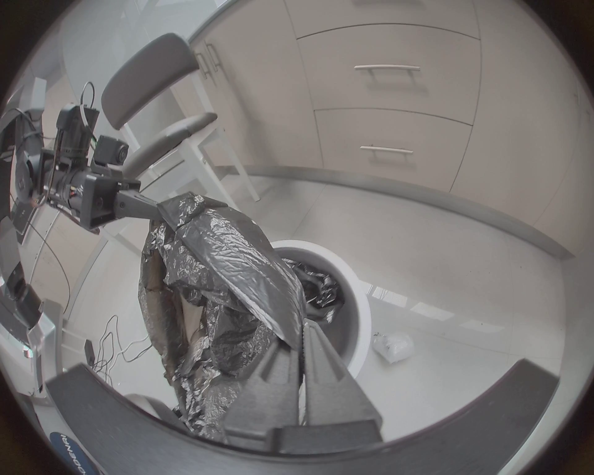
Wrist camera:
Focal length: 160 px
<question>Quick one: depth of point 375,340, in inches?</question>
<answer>12.1 inches</answer>
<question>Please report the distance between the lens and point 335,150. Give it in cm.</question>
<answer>50.2 centimetres</answer>
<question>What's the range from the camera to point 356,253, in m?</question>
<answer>0.475 metres</answer>
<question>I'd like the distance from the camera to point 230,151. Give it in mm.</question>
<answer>557 millimetres</answer>
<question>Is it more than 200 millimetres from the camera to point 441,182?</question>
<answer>yes</answer>
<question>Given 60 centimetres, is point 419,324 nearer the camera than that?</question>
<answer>yes</answer>
